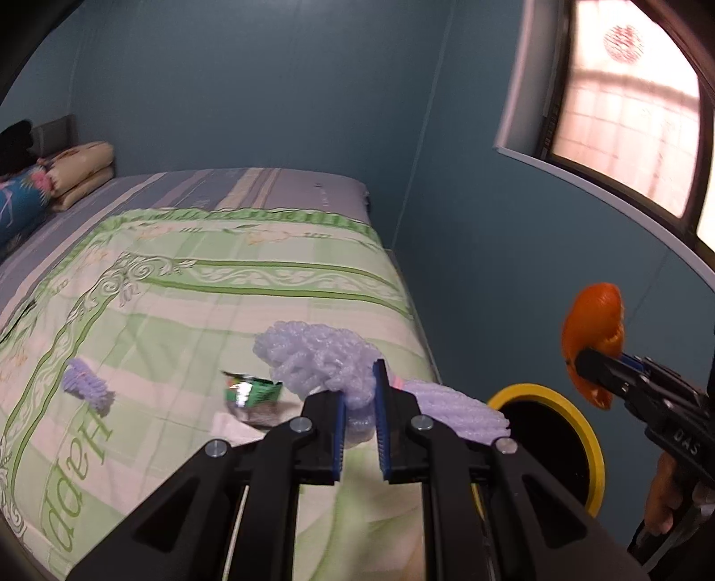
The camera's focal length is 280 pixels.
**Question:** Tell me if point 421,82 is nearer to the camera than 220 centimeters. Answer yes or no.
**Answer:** yes

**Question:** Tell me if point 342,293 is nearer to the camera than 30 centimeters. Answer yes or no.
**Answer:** no

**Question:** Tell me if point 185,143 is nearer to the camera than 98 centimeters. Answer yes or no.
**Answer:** no

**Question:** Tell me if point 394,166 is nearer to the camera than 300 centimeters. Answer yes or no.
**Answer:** yes

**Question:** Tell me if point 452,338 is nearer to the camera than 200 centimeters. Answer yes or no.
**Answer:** yes

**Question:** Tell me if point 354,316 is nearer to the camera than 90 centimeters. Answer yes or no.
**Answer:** yes

